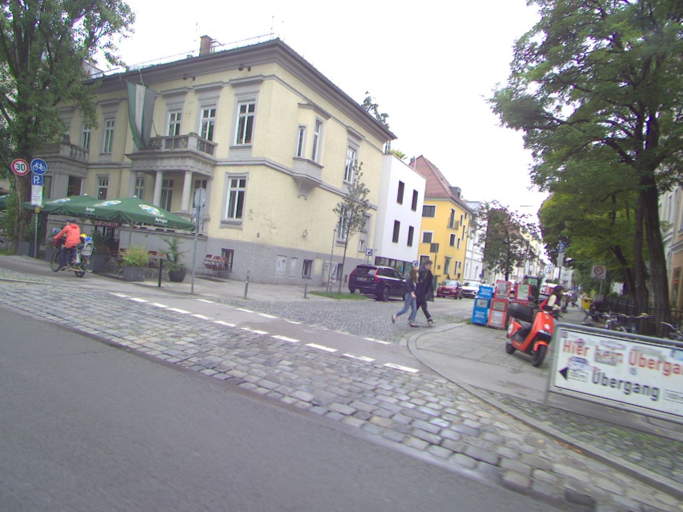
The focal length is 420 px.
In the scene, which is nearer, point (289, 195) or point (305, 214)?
point (289, 195)

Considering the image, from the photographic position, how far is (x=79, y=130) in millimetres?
28871

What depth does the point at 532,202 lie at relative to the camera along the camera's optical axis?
4484cm

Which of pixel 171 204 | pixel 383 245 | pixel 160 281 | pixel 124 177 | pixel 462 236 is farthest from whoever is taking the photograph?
pixel 462 236

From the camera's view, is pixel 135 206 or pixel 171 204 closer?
pixel 135 206

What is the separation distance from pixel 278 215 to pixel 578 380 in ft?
58.8

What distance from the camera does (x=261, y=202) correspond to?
66.6 ft

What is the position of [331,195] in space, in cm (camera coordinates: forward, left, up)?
(2574, 62, 355)

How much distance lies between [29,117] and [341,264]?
58.4 feet

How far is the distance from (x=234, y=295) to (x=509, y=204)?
423 inches

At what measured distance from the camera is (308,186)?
2316cm

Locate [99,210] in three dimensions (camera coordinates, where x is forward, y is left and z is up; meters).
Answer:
(14.82, 8.65, 1.58)

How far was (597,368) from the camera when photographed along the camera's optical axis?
4859mm

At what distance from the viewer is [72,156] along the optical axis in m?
27.2

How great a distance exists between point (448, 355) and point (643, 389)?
12.0 feet

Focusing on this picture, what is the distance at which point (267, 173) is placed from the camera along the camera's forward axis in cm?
2048

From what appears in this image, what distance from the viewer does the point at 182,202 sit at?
20536mm

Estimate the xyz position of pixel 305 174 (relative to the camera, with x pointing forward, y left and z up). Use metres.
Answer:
(22.25, 1.94, 4.12)

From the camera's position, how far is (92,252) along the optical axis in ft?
40.8

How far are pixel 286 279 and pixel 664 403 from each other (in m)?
19.0

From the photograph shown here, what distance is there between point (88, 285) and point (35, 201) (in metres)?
8.43

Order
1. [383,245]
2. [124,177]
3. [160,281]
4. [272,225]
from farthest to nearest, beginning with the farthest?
[383,245] > [124,177] > [272,225] > [160,281]

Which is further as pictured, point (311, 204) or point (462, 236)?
point (462, 236)
